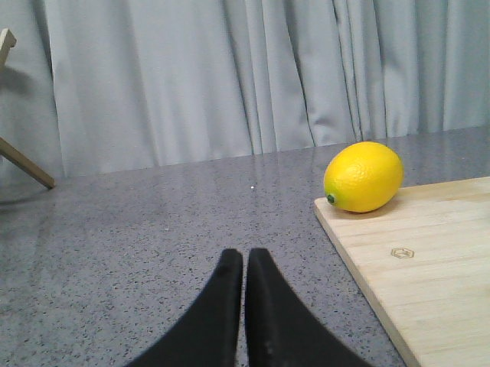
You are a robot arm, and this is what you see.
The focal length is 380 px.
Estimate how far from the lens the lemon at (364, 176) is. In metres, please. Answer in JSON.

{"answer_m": 0.352}

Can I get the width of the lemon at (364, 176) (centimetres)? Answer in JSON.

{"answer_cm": 7.7}

